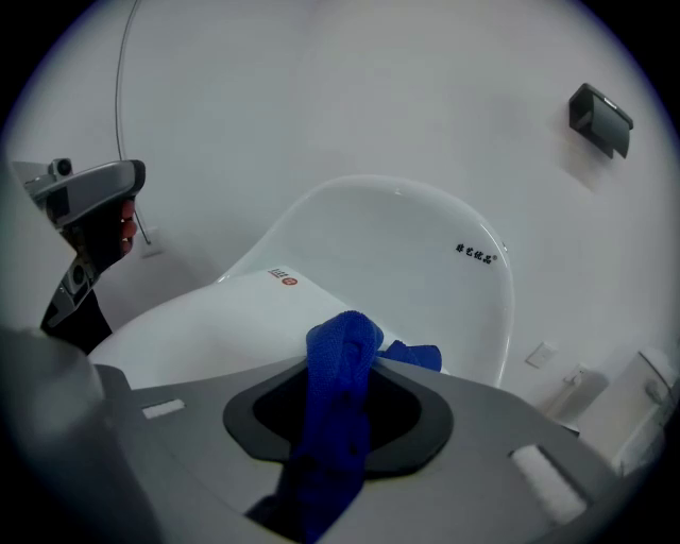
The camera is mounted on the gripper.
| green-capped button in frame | N |
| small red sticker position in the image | [284, 277] |
